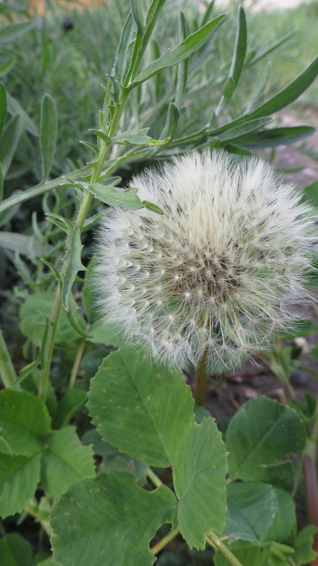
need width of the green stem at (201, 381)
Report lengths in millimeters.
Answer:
3 mm.
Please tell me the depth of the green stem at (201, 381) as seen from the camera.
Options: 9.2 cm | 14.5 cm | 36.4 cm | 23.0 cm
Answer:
14.5 cm
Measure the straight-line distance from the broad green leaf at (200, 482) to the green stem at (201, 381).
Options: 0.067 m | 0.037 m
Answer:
0.037 m
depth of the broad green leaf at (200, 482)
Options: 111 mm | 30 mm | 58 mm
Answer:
111 mm
